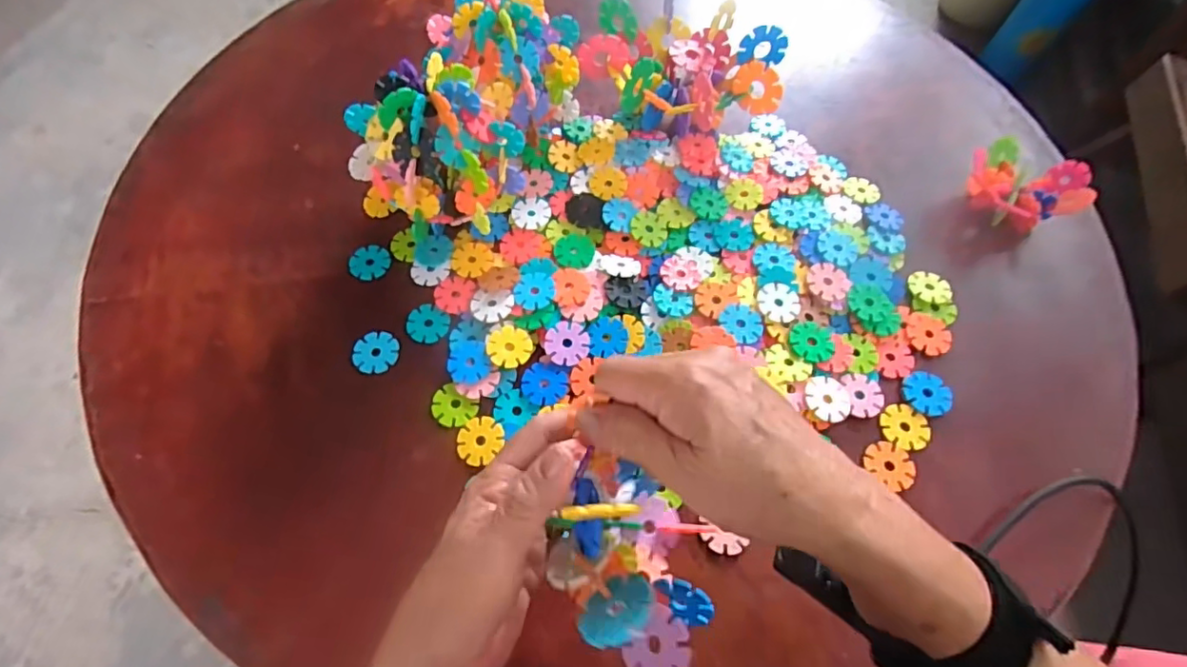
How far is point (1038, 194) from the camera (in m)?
0.456
